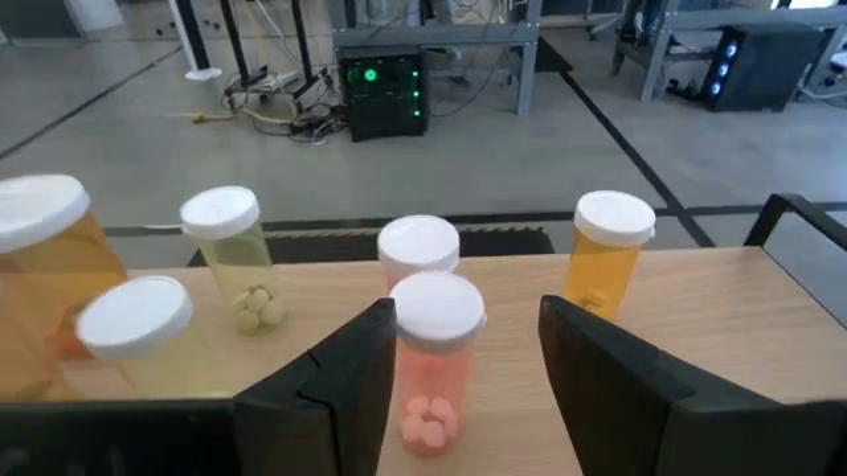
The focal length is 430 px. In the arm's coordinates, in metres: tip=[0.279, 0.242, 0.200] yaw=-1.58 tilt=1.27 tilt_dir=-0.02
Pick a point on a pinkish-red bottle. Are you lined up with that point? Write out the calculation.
Pinkish-red bottle: at (434, 357)
Where the gripper would land if lowered straight down: (464, 341)
Gap right in the picture ≈ -0.008 m
Gap up in the picture ≈ -0.002 m
Picture right, in the arm's axes = (cos(yaw), sin(yaw)) = (cos(-1.58), sin(-1.58)) = (-0.009, -1.000)
Picture up, in the arm's axes = (-sin(yaw), cos(yaw)) = (1.000, -0.009)
Move = gap right × picture right + gap up × picture up = -0.008 × (-0.009, -1.000) + (-0.002) × (1.000, -0.009) = (-0.002, 0.008) m
New position = tip + move = (0.279, 0.242) + (-0.002, 0.008) = (0.277, 0.250) m
Distance to move = √((-0.002)² + 0.008²) = 0.008 m
Lined up (within 0.02 m)? 0.008 < 0.02, so yes
